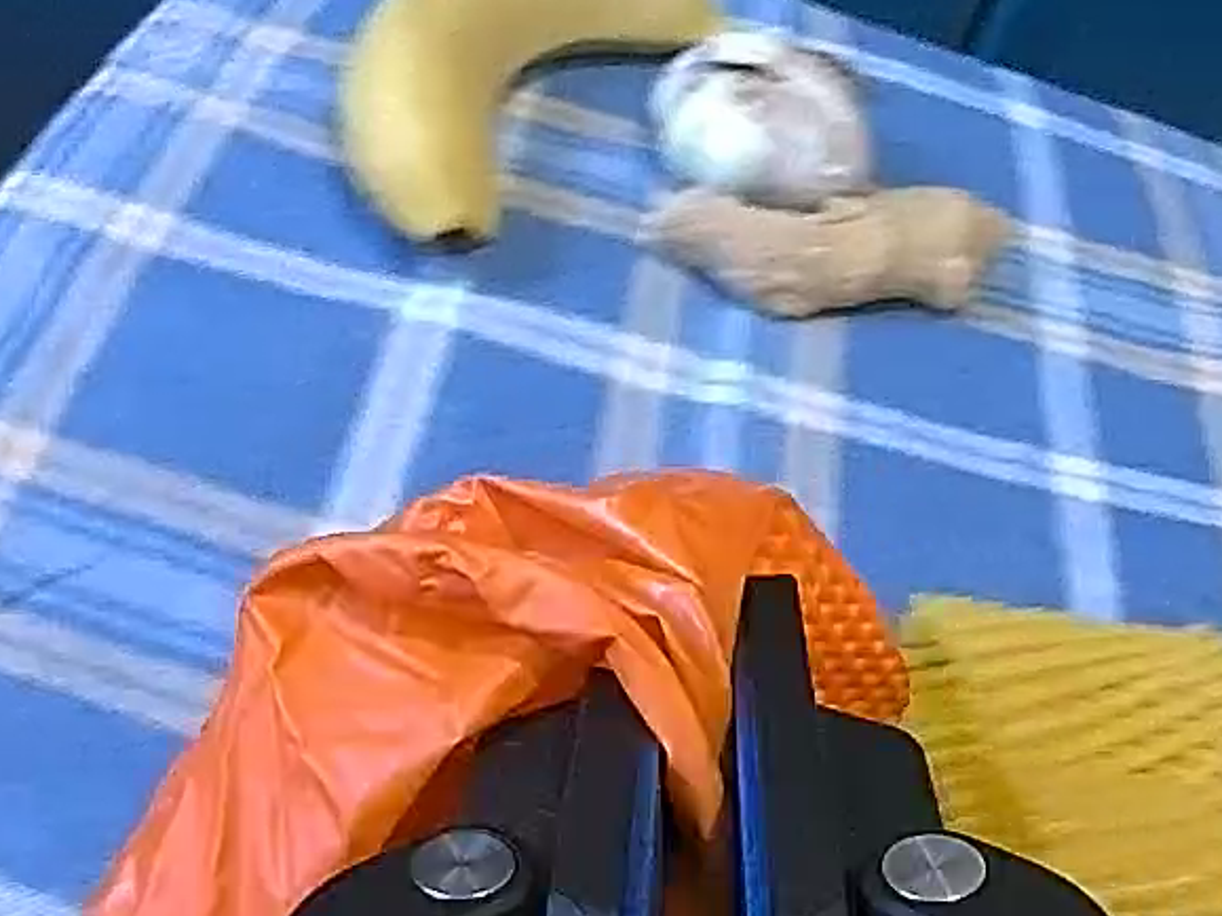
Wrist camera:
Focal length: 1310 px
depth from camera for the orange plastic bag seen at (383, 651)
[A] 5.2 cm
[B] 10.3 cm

[B] 10.3 cm

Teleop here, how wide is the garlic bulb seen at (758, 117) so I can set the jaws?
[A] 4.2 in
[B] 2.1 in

[B] 2.1 in

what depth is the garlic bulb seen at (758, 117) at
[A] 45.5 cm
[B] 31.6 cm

[B] 31.6 cm

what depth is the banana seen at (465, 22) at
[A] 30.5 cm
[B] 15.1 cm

[A] 30.5 cm

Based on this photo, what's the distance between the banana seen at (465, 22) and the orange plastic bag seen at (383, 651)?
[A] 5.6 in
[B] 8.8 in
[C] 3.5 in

[B] 8.8 in

